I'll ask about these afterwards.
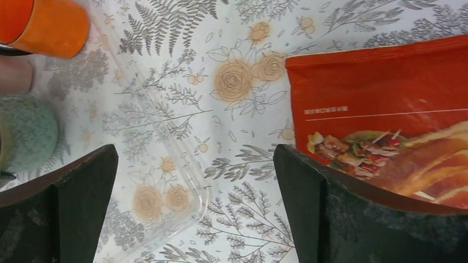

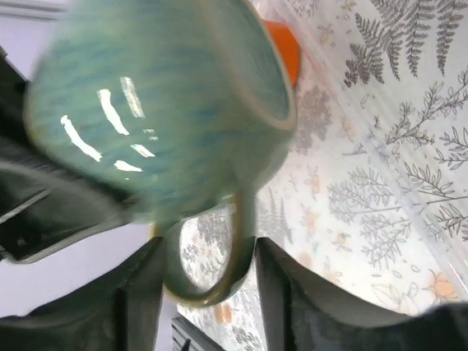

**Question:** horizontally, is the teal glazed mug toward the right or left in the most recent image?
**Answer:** left

